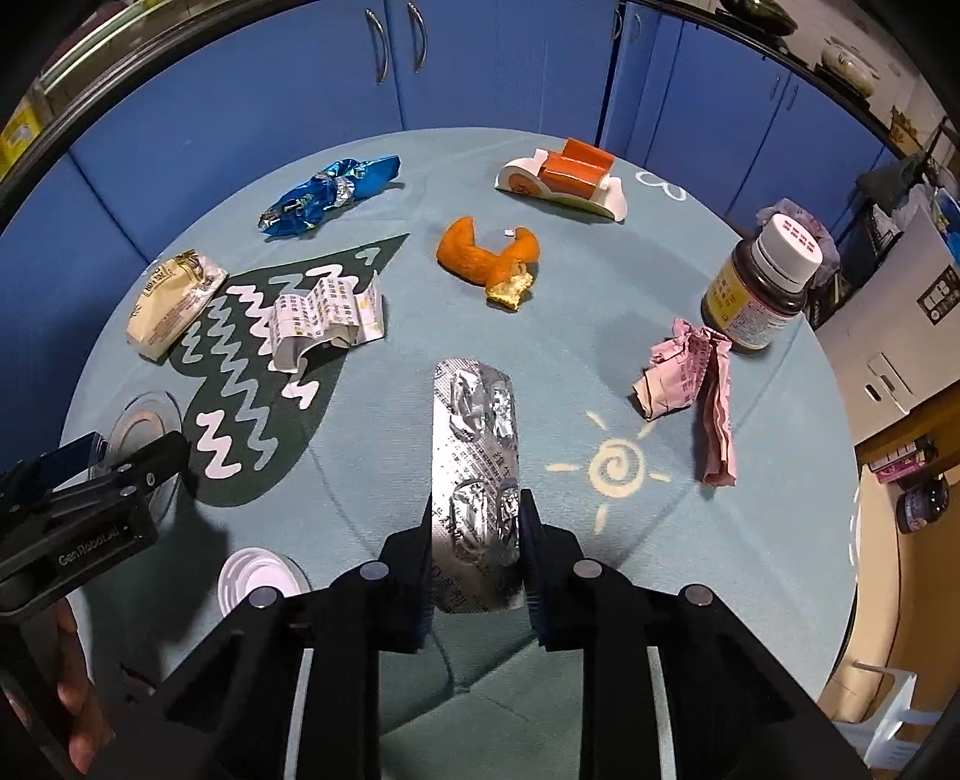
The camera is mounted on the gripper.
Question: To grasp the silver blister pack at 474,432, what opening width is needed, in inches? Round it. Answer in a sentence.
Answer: The real width of the silver blister pack at 474,432 is roughly 1 in.

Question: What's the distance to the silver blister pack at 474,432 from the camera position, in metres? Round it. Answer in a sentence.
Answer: In camera coordinates, the silver blister pack at 474,432 has a depth of 0.11 m.

